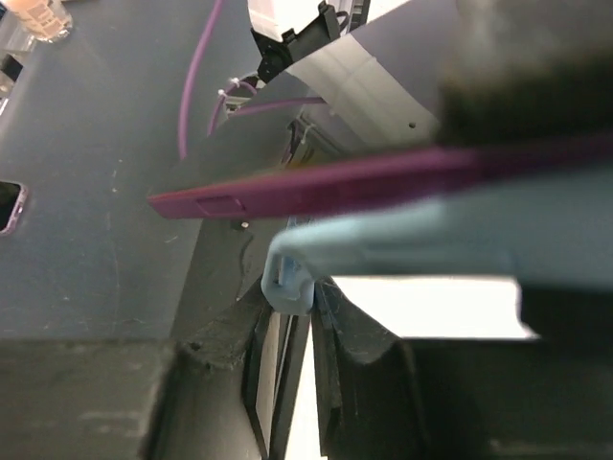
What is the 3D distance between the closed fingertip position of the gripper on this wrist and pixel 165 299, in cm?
35.1

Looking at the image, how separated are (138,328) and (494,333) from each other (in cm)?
40.1

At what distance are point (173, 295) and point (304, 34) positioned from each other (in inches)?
12.75

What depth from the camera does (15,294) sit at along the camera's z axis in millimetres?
473

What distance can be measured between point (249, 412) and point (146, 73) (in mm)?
622

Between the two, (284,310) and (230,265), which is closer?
(284,310)

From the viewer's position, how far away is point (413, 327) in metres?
0.41

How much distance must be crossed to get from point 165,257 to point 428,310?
32.0cm

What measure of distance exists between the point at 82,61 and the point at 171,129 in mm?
218

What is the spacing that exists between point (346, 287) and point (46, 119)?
51.4 cm

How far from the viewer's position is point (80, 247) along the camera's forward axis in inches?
19.11

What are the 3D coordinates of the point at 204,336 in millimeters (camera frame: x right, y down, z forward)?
(-21, 23, 79)

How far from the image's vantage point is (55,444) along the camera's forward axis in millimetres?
28

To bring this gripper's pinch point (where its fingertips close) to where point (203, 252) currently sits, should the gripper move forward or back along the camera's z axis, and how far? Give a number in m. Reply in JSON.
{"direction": "forward", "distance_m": 0.314}

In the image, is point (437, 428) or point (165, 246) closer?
point (437, 428)

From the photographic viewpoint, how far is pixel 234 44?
22.41 inches

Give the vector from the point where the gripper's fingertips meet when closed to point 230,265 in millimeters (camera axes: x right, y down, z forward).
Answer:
(-86, 26, 303)

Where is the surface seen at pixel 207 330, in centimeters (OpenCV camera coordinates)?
(-2.2, 2.3, 8.5)

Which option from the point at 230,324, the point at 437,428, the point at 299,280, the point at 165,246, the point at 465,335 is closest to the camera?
the point at 437,428

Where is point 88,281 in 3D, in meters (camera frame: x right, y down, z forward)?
(-0.271, 0.066, 0.469)

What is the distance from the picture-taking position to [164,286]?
45.8cm

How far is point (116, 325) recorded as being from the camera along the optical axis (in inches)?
17.65

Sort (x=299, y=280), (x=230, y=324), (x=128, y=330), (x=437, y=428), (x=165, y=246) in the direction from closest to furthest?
1. (x=437, y=428)
2. (x=230, y=324)
3. (x=299, y=280)
4. (x=128, y=330)
5. (x=165, y=246)

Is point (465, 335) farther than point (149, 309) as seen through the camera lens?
No

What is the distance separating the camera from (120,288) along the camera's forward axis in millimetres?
462

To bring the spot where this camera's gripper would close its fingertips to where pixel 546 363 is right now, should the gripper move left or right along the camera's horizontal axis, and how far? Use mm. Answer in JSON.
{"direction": "right", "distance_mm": 24}

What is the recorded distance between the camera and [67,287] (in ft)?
1.54
